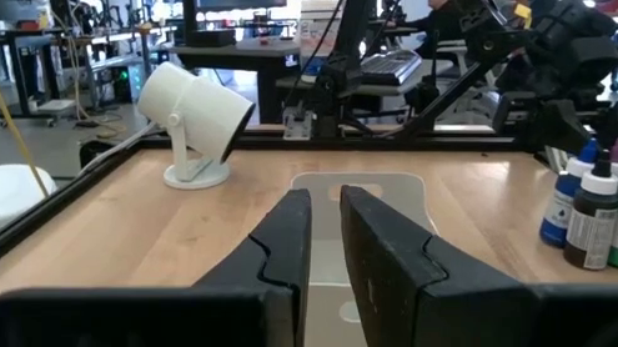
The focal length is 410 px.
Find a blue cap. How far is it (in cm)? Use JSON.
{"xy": [587, 155], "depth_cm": 41.1}
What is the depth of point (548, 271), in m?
0.402
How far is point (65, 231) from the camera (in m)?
0.505
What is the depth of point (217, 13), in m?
1.379
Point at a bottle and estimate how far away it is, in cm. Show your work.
Position in the image: (596, 204)
Edges: (583, 267), (606, 150)
Span in the image = sqrt((606 - 583)**2 + (267 - 150)**2) = 119 px
True span ~ 11.9 cm
Distance from the camera = focal length * true span / span in the image = 410 * 11.9 / 119 = 41.0 cm
